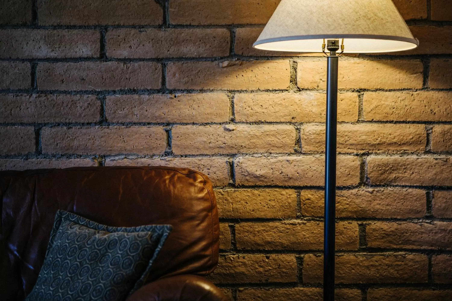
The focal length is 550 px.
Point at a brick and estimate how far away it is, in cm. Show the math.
Pixel: (364, 74)
Edge pixels: (298, 75), (422, 74)
Size in pixels = sqrt((422 - 298)**2 + (75 - 74)**2) = 124 px
Physical size ~ 39.5 cm
Depth = focal length * physical size / size in pixels = 550 * 39.5 / 124 = 175.2 cm
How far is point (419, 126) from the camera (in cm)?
175.3
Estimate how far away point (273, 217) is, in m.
1.793
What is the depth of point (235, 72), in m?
1.766
